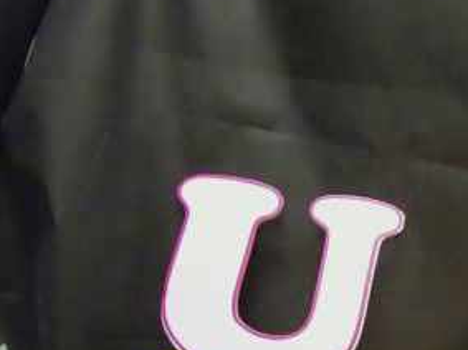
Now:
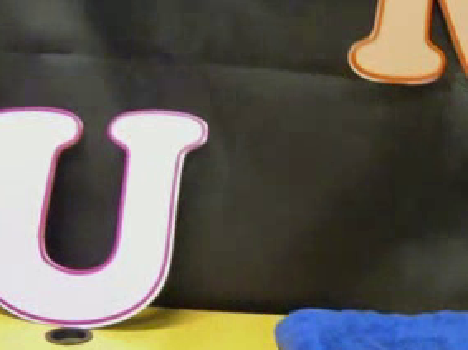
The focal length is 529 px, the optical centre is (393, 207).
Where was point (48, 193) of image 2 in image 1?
[246, 260]
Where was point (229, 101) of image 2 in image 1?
[426, 194]
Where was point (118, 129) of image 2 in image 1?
[319, 209]
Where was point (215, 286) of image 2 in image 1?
out of view
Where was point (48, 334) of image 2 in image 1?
out of view
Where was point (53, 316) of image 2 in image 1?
out of view
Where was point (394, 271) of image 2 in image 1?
out of view
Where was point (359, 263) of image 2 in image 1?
out of view
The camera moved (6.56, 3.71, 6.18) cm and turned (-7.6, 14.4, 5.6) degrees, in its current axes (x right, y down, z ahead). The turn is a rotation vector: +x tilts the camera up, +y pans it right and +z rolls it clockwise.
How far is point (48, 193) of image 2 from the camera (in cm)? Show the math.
Match in image 1: (246, 260)
Lens distortion: too large to triangulate
Depth by eye ≈ 52.7 cm
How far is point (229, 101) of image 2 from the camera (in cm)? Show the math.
Match in image 1: (426, 194)
Lens distortion: too large to triangulate
Depth by eye ≈ 58.2 cm
